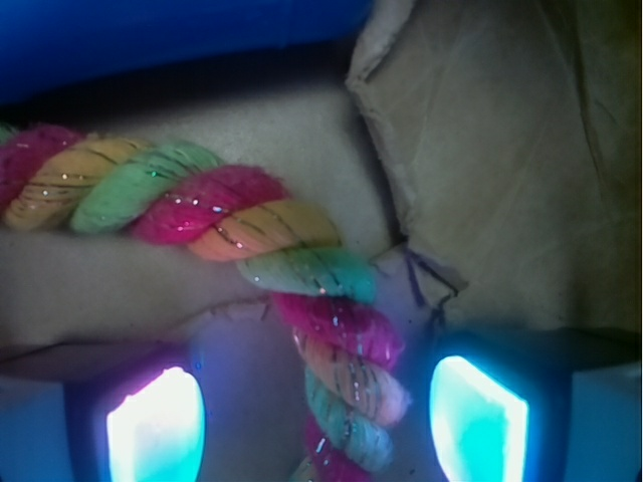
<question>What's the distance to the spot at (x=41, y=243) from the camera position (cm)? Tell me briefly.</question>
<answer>Seen from the camera, the spot at (x=41, y=243) lies at a depth of 7.9 cm.</answer>
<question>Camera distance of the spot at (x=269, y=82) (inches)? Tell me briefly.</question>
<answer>The estimated depth of the spot at (x=269, y=82) from the camera is 3.2 in.</answer>
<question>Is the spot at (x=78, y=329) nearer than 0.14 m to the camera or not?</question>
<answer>yes</answer>
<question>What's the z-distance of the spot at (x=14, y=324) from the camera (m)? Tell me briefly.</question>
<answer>From where the picture was taken, the spot at (x=14, y=324) is about 0.078 m away.</answer>
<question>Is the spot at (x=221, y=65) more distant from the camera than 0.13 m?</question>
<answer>no</answer>
